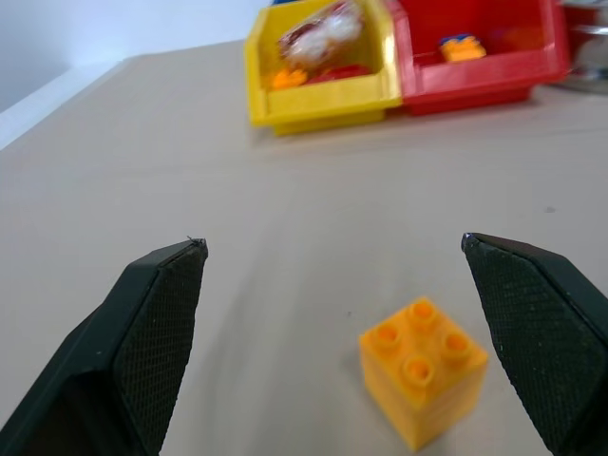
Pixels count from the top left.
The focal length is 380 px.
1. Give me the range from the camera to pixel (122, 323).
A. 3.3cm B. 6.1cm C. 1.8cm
B. 6.1cm
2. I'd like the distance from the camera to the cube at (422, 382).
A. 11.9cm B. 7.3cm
A. 11.9cm
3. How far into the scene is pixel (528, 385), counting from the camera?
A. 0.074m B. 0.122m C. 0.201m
A. 0.074m
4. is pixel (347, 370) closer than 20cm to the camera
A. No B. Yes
B. Yes
